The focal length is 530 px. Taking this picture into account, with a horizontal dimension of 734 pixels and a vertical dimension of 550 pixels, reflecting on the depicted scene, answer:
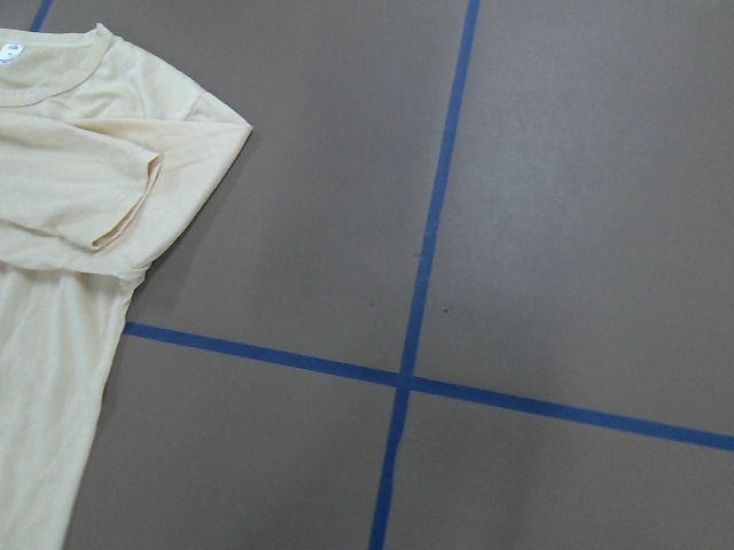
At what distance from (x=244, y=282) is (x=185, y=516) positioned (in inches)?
6.63

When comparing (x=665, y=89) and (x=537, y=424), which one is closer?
(x=537, y=424)

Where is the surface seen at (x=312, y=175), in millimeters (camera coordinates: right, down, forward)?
(-45, -79, 431)

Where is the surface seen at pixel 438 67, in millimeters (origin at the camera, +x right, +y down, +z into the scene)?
(60, -176, 453)

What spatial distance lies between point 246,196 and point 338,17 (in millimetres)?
188

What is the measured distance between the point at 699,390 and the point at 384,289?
22.8cm

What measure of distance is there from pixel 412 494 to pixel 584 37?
395mm

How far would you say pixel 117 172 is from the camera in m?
0.44

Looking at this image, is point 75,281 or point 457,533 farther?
point 75,281

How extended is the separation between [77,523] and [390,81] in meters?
0.41

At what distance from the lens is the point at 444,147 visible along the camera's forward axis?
16.94 inches

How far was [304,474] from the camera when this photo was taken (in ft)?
1.19

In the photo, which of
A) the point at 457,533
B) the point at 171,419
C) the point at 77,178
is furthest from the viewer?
the point at 77,178

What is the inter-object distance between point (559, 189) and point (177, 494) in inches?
14.10

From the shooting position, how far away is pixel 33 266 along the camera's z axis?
0.42 m

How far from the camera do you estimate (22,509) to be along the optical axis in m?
0.37

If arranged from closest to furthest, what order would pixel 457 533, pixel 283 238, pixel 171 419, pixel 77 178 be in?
pixel 457 533 < pixel 171 419 < pixel 283 238 < pixel 77 178

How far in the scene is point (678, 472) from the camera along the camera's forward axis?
34.8 cm

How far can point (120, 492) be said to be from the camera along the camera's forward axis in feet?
1.21

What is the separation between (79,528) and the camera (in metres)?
0.36

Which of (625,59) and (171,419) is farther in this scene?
(625,59)

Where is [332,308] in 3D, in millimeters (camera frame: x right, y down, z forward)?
(-27, 27, 397)

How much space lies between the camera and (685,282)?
384mm
